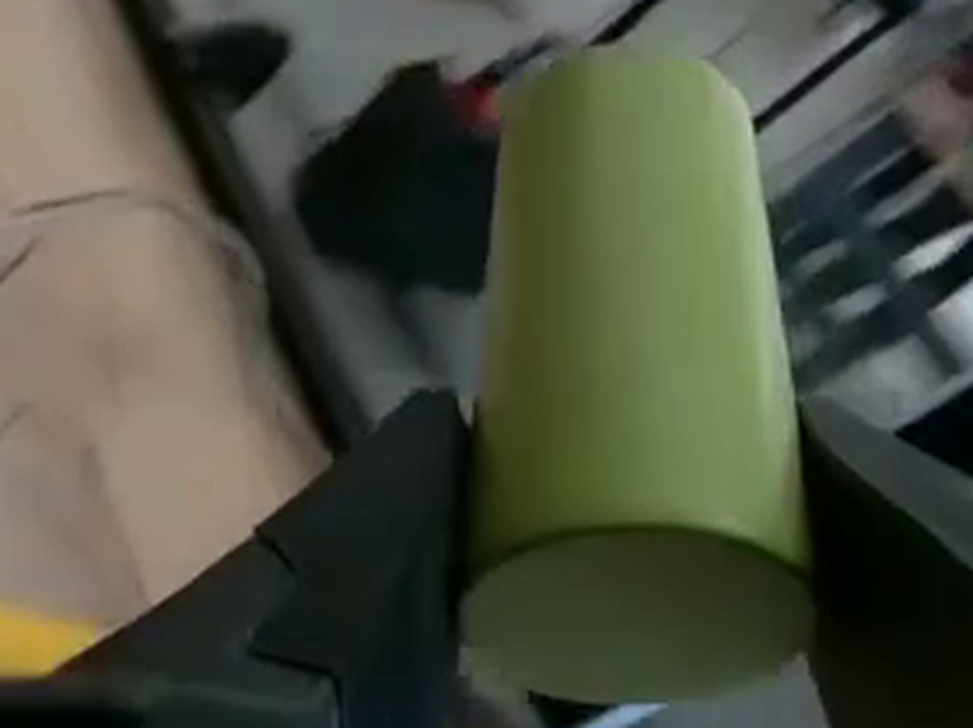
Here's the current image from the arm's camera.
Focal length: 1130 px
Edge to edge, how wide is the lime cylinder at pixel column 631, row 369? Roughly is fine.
3 cm.
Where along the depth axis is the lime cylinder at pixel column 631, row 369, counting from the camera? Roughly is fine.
9 cm.
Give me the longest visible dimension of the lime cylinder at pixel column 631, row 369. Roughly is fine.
6 cm.
